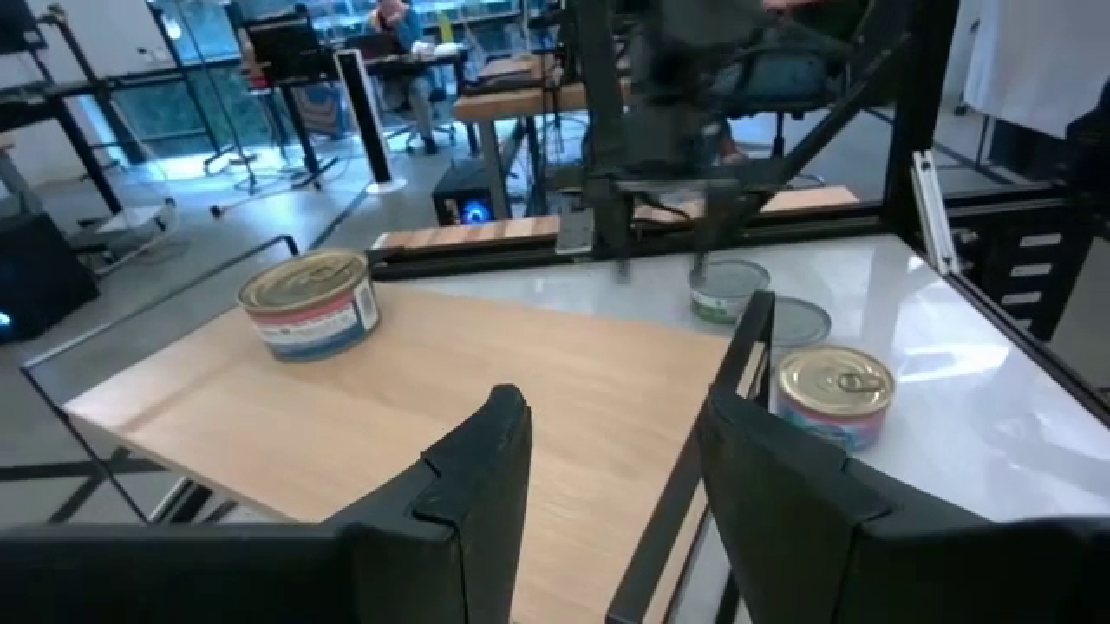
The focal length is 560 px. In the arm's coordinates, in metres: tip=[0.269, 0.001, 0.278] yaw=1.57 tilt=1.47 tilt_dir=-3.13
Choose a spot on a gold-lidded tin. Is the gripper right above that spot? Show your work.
Gold-lidded tin: pixel (306, 300)
Spot straight below the gripper: below the picture
Gap right in the picture ~ -0.177 m
Gap up in the picture ~ 0.227 m
Picture right, in the arm's axes = (cos(yaw), sin(yaw)) = (cos(1.57), sin(1.57)) = (0.001, 1.000)
Picture up, in the arm's axes = (-sin(yaw), cos(yaw)) = (-1.000, 0.001)
Move = gap right * picture right + gap up * picture up = -0.177 * (0.001, 1.000) + 0.227 * (-1.000, 0.001) = (-0.227, -0.177) m
Target = tip + move = (0.269, 0.001) + (-0.227, -0.177) = (0.042, -0.176) m
Length of the move = sqrt((-0.227)**2 + (-0.177)**2) = 0.288 m
Lined up (within 0.02 m)? 0.288 >= 0.02, so no
